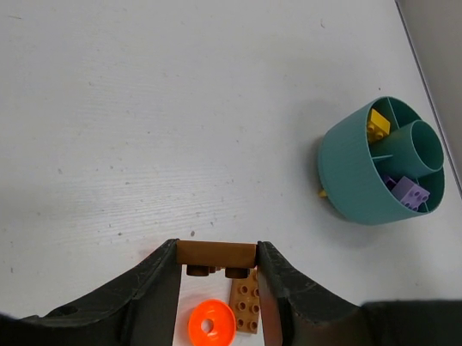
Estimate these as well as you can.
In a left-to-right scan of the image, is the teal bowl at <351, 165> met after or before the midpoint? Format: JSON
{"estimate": "after"}
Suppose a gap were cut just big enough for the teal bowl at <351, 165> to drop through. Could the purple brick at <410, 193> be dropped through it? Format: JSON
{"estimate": "yes"}
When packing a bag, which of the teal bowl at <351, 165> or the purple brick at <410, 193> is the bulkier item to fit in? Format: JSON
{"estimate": "the teal bowl"}
